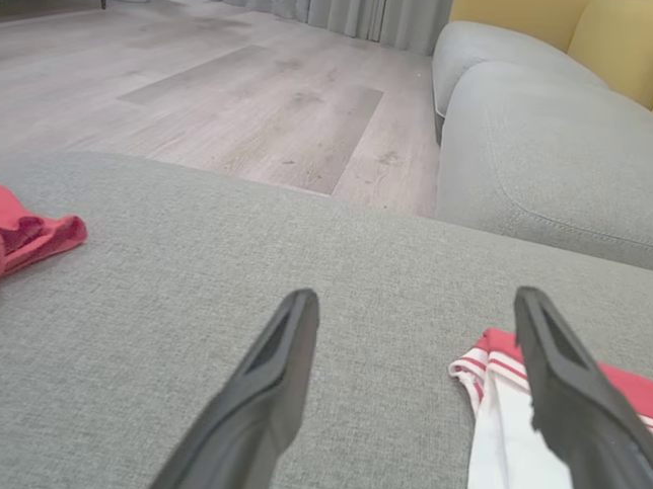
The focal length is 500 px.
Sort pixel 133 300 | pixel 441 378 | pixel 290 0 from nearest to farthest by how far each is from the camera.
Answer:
pixel 441 378
pixel 133 300
pixel 290 0

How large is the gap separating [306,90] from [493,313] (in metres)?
1.907

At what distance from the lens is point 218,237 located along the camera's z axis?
0.332m

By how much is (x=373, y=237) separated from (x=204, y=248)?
0.382 feet

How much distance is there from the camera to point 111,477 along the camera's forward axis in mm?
184

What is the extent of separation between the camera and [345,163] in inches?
57.60

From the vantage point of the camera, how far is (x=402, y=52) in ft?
10.704

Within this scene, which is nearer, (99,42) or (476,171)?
(476,171)

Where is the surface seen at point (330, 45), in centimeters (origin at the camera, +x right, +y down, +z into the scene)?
(2.9, -118.9, 302.7)

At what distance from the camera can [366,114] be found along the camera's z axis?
75.22 inches

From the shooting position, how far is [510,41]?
6.425ft

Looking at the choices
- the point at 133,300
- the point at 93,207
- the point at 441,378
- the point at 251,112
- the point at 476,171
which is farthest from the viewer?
the point at 251,112

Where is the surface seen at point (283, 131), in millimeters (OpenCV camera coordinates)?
(-128, -354, 1605)

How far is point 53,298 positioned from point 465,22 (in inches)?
100.60

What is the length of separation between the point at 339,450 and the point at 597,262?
300mm

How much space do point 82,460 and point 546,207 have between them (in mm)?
528

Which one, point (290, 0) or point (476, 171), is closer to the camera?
point (476, 171)

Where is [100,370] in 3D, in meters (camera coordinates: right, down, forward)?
(-0.094, 0.054, 0.226)

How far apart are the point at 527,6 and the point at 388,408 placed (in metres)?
2.752

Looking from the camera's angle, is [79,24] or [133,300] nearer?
[133,300]

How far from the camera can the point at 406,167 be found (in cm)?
151.2

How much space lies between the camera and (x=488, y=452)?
0.646ft

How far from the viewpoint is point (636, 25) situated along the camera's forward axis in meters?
1.622
